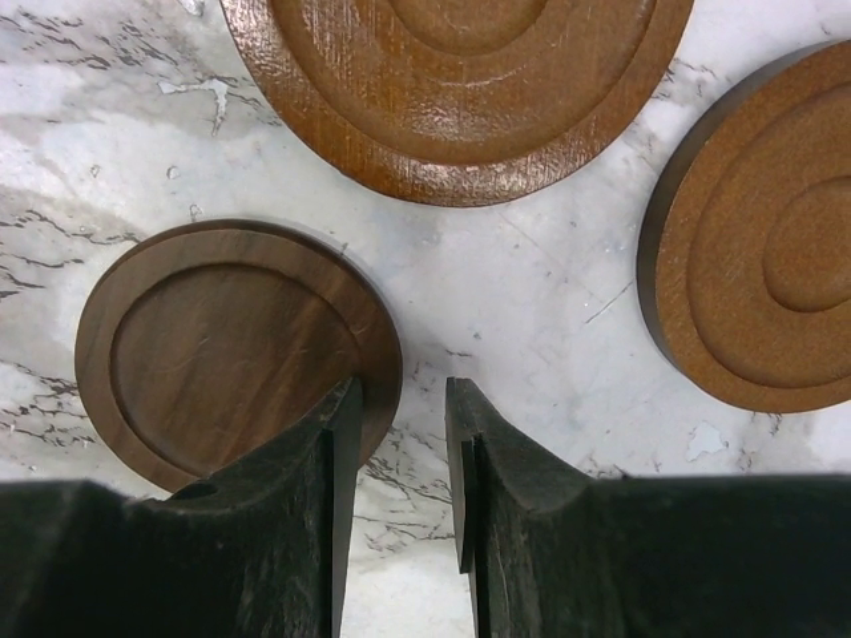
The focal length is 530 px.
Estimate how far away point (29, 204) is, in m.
0.130
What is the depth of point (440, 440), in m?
0.170
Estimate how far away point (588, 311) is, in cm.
16.0
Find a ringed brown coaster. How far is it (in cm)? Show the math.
Position in the image: (226, 324)
Endpoints: (76, 373), (393, 326)
Size in the image = sqrt((393 - 76)^2 + (373 - 326)^2) = 320 px
True size: about 8.8 cm
Distance from the camera = focal length * true size / size in the image = 530 * 8.8 / 320 = 14.6 cm
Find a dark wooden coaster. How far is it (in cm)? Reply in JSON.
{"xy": [447, 103], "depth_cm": 12.5}
